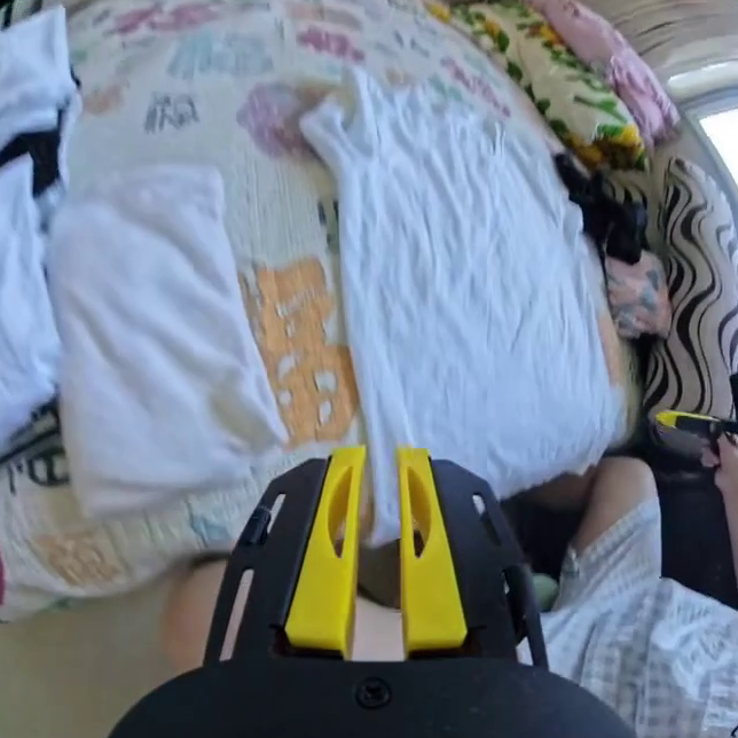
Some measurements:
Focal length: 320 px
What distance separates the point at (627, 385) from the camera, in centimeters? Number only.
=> 72.2
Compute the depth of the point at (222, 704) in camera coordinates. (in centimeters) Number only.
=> 3.2
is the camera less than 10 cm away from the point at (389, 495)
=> no
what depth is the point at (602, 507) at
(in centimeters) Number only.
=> 53.2
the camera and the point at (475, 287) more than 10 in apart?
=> yes
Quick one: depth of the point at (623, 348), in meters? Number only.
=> 0.759
